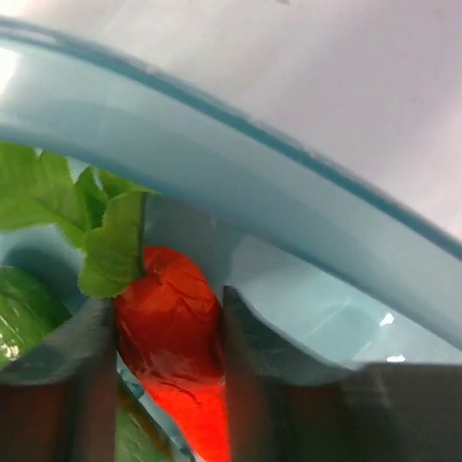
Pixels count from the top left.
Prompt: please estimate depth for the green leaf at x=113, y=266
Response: 12 centimetres

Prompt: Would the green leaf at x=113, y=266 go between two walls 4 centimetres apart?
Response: yes

